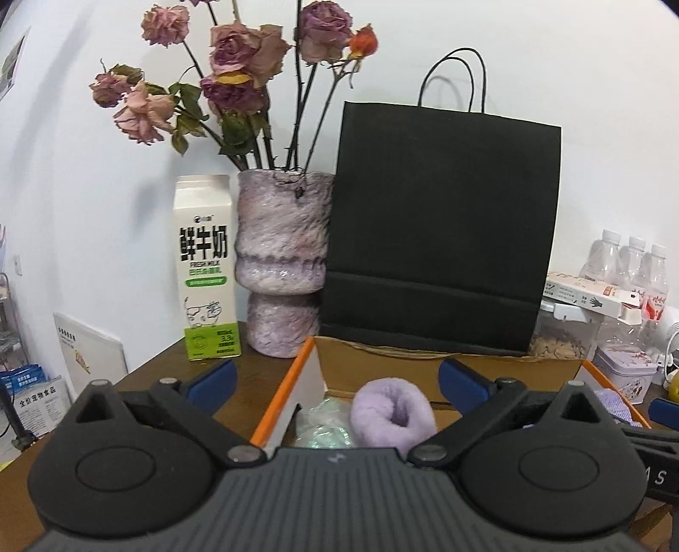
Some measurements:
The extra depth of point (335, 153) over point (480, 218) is 13 centimetres.
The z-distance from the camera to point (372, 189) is 33 centimetres.
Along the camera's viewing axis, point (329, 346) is 32 centimetres out.
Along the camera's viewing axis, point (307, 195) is 35 centimetres out.
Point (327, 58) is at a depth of 25 centimetres.
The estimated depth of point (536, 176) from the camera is 27 centimetres.
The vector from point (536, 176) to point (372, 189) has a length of 18 centimetres.
